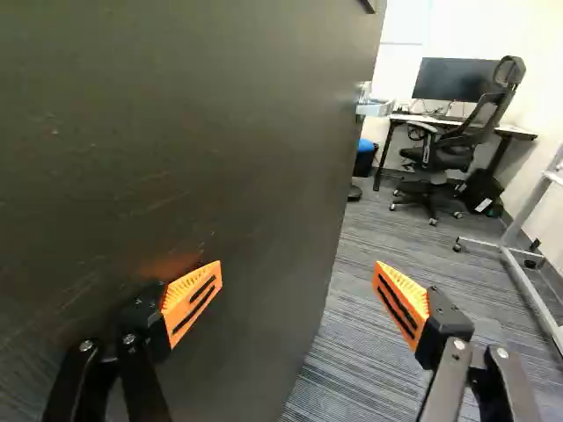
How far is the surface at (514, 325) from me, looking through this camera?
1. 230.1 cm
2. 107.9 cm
2.
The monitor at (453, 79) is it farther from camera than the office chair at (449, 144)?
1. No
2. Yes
2.
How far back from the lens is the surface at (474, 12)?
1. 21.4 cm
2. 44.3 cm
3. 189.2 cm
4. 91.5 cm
3.
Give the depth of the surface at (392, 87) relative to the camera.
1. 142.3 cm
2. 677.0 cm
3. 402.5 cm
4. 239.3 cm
4.
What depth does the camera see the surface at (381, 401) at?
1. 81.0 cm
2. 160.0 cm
1.
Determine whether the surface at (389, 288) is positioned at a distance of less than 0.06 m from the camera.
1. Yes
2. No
2.
